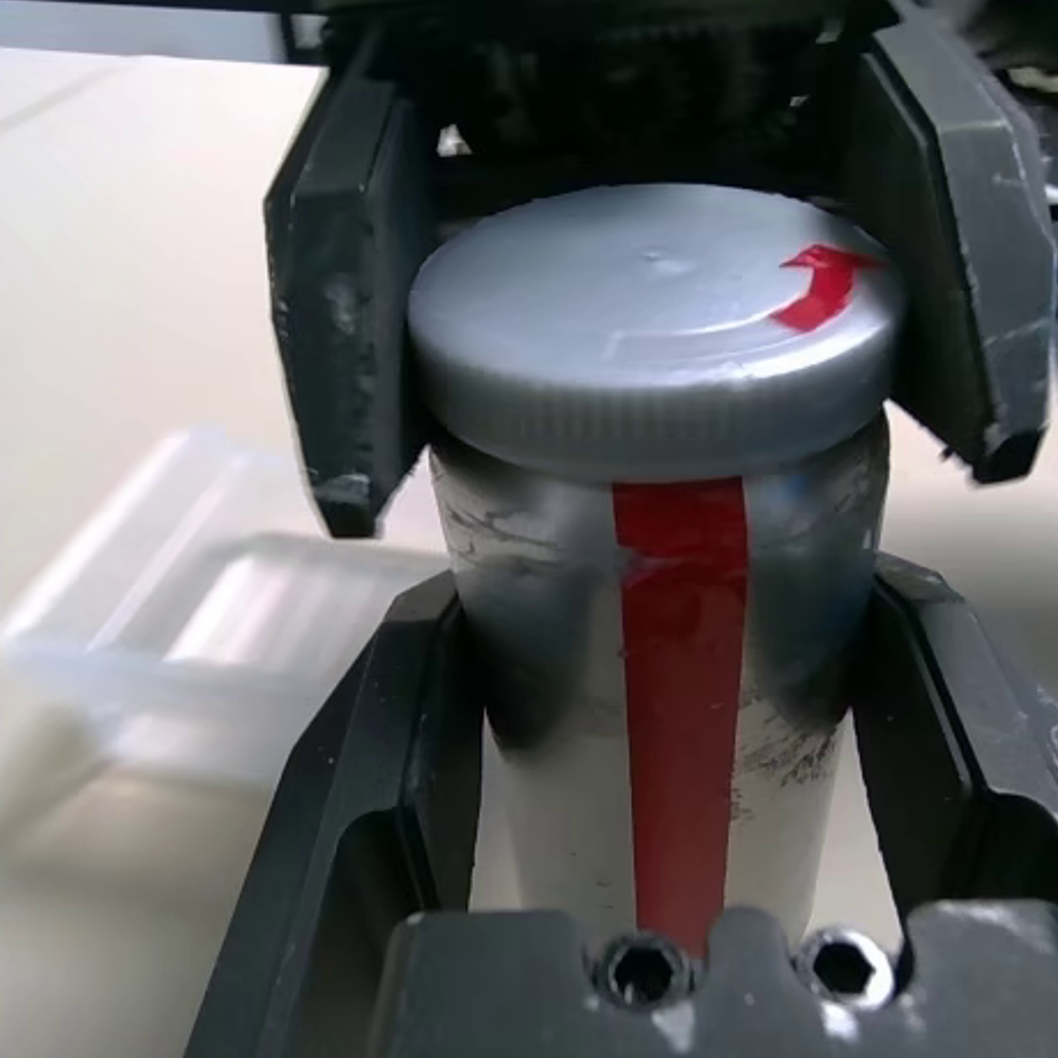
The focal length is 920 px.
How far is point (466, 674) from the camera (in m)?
0.108
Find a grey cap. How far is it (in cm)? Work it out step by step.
Position in the image: (653, 330)
Edges: (411, 333), (895, 333)
Span in pixels = 895 − 411 = 484 px
Actual span ≈ 4.6 cm
Distance from the camera = focal length × actual span / span in pixels = 920 × 4.6 / 484 = 8.7 cm
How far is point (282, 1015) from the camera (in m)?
0.064
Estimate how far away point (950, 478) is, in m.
0.331
